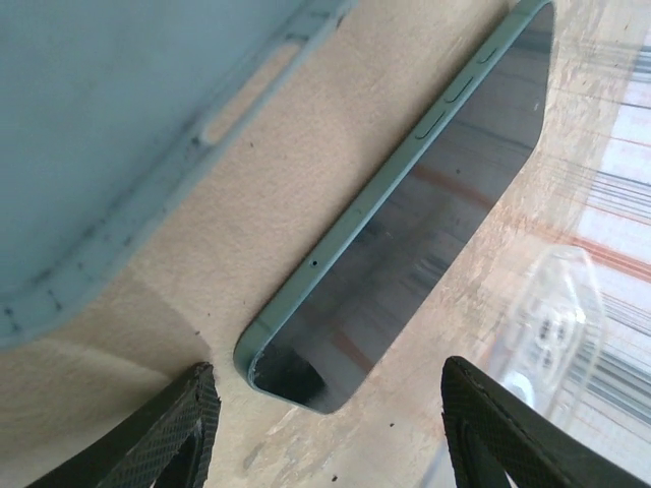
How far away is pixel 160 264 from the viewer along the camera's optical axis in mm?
73

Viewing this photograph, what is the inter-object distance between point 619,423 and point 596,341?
0.14 metres

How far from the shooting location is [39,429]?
0.230 feet

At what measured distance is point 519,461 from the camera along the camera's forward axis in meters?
0.06

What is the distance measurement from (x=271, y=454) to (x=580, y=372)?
0.75 m

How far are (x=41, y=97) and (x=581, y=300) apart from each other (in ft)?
2.33

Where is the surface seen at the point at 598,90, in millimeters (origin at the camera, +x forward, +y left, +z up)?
(259, -183, 99)

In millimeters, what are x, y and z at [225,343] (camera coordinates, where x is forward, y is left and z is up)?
(97, 23, -25)

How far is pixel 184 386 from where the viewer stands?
3.23 inches

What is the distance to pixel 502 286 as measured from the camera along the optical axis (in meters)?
0.31

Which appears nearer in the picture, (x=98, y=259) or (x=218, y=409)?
(x=98, y=259)

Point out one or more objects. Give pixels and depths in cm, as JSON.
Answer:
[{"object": "phone", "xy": [427, 234], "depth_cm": 14.1}, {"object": "teal case", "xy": [103, 132], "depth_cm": 5.3}]

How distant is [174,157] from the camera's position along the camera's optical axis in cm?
6.5

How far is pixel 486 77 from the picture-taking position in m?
0.12

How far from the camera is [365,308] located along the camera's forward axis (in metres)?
0.13

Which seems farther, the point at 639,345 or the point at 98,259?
the point at 639,345

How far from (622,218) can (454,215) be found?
397 mm

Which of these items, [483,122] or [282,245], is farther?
[483,122]
